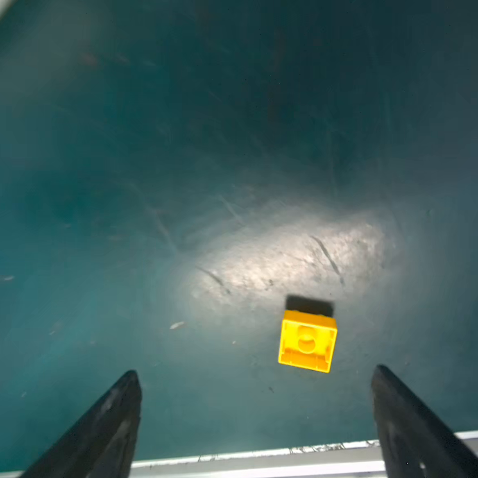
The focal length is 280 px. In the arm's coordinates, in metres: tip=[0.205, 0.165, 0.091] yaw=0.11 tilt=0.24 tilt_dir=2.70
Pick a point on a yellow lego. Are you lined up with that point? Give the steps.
Yellow lego: at (309, 331)
Spot straight below the gripper: (273, 270)
Offset right in the picture ≈ 0.024 m
Offset up in the picture ≈ -0.032 m
Picture right, in the arm's axes = (cos(yaw), sin(yaw)) = (cos(0.11), sin(0.11)) = (0.994, 0.110)
Picture up, in the arm's axes = (-sin(yaw), cos(yaw)) = (-0.110, 0.994)
Move = offset right × picture right + offset up × picture up = 0.024 × (0.994, 0.110) + (-0.032) × (-0.110, 0.994) = (0.027, -0.029) m
Goal = tip + move = (0.205, 0.165) + (0.027, -0.029) = (0.232, 0.136) m
Length of the move = √(0.027² + (-0.029)²) = 0.040 m
Lined up (within 0.02 m)? 0.040 ≥ 0.02, so no
